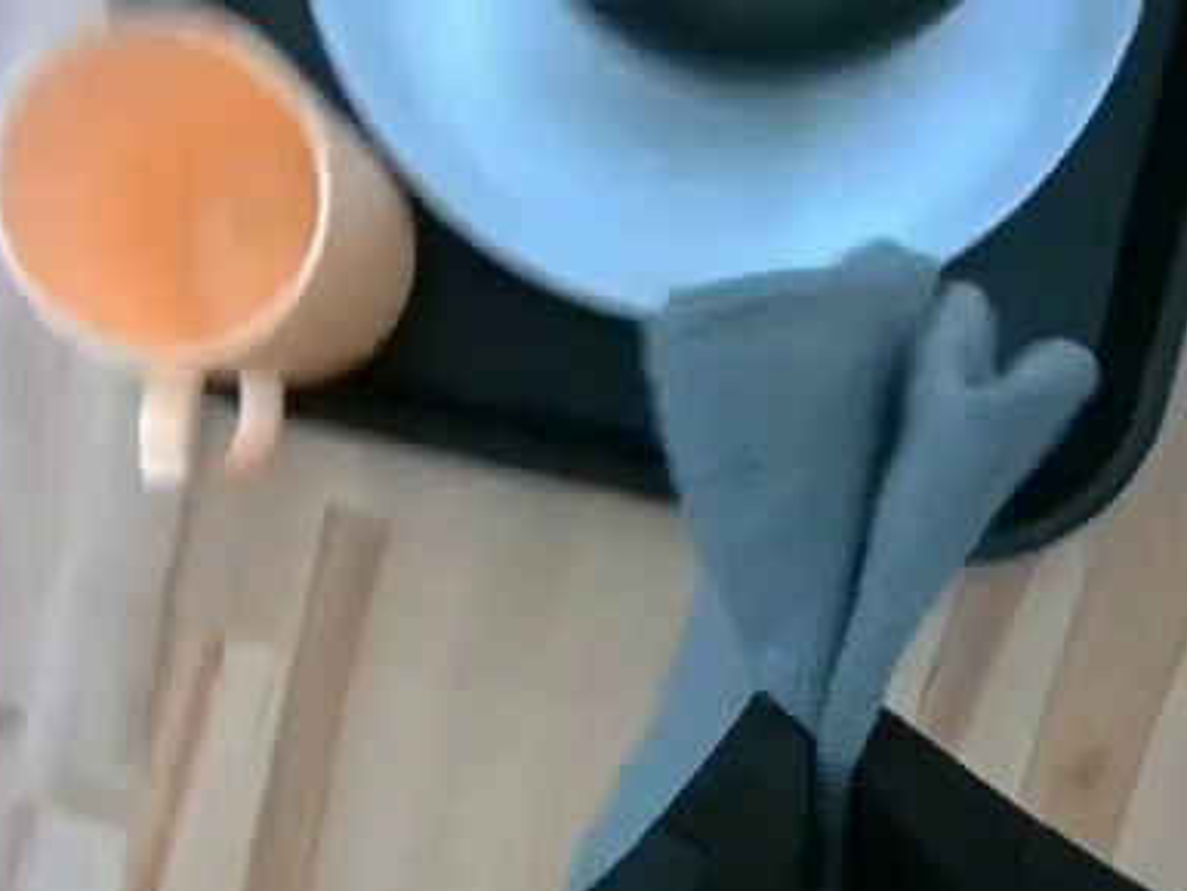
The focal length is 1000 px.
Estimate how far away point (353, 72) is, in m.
0.311
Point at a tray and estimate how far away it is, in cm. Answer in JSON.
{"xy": [504, 380], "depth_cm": 34.1}
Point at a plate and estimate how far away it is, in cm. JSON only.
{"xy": [639, 174], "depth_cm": 33.2}
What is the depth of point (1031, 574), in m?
0.354
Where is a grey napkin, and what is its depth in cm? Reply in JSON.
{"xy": [858, 436], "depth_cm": 8.4}
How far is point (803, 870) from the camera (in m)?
0.073
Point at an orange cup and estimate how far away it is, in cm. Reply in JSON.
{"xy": [195, 198], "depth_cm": 29.7}
